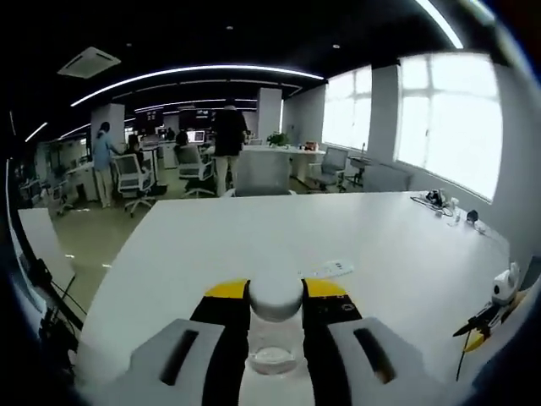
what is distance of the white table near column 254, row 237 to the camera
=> 0.591 m
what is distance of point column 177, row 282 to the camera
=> 0.365 m
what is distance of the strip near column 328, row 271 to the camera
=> 0.451 m
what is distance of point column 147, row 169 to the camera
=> 2.355 m
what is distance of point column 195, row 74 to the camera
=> 3.511 m
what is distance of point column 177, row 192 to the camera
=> 3.007 m
